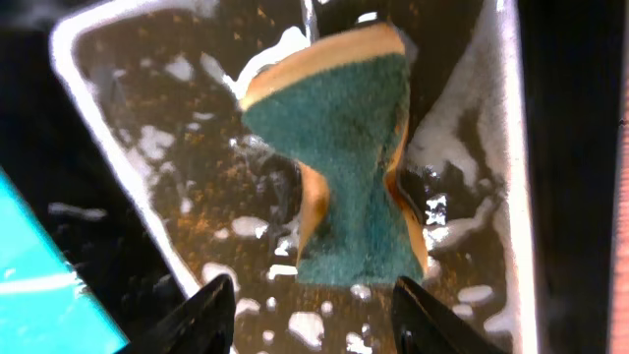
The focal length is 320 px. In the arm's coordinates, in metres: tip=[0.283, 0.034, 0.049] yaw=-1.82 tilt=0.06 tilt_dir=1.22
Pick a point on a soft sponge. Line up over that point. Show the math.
Soft sponge: at (344, 167)
Going straight down, the gripper lands at: (316, 235)
Error right in the picture ≈ 0.009 m
Error up in the picture ≈ 0.030 m
Picture right, in the arm's axes = (cos(yaw), sin(yaw)) = (cos(-1.82), sin(-1.82)) = (-0.247, -0.969)
Picture up, in the arm's axes = (-sin(yaw), cos(yaw)) = (0.969, -0.247)
Move = error right × picture right + error up × picture up = 0.009 × (-0.247, -0.969) + 0.030 × (0.969, -0.247) = (0.027, -0.016) m
New position = tip + move = (0.283, 0.034) + (0.027, -0.016) = (0.310, 0.018) m
Distance to move = √(0.027² + (-0.016)²) = 0.031 m
Lined up to begin with (within 0.02 m)? 0.031 ≥ 0.02, so no
